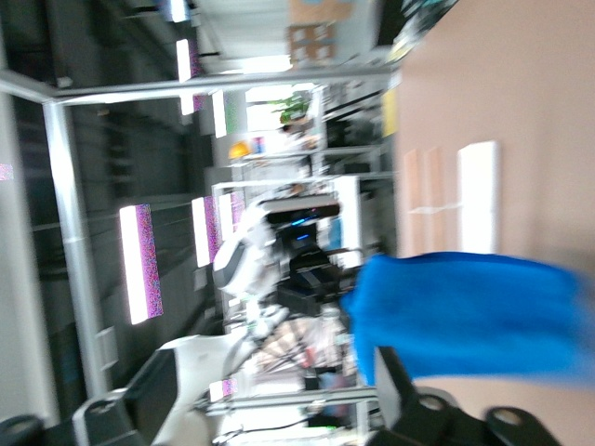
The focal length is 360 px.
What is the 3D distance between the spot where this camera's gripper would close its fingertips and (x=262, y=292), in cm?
27.2

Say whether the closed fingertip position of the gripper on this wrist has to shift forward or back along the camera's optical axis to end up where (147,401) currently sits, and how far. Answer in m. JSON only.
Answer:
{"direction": "back", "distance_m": 0.044}

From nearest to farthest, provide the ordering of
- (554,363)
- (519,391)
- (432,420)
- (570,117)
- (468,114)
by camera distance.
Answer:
1. (432,420)
2. (554,363)
3. (570,117)
4. (519,391)
5. (468,114)

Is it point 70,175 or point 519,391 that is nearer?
point 519,391

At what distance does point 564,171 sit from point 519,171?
8.4cm

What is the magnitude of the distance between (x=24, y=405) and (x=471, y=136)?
9.812 feet

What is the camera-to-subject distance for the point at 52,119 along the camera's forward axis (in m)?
1.129

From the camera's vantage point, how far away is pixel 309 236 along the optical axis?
0.425 meters

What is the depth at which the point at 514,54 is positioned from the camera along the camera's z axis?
508 mm

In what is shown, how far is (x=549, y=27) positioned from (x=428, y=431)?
1.755 feet

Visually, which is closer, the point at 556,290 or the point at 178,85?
the point at 556,290

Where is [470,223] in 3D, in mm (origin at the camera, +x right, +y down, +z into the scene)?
(316, -2, 662)

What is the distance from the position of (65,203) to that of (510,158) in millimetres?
1262

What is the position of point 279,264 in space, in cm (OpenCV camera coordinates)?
(-2.4, 4.6, 41.9)

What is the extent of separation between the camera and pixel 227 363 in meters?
0.577

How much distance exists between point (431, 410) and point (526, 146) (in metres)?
0.512

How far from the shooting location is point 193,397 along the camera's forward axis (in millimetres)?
566

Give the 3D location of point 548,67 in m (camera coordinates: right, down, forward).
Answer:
(0.312, -0.198, 0.448)

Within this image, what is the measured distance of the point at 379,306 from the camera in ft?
0.951

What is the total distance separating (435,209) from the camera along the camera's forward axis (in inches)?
31.72

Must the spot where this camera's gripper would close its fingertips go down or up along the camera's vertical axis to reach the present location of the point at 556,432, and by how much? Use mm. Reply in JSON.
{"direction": "down", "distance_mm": 215}

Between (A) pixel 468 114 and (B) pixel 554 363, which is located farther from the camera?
(A) pixel 468 114

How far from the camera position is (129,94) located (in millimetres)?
1135

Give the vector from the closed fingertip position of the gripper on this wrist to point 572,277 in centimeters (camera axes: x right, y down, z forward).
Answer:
(23.2, -1.7, 12.6)

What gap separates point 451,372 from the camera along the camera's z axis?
258 millimetres

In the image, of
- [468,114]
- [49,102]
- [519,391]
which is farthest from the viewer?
[49,102]

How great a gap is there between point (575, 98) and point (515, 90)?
0.361 ft
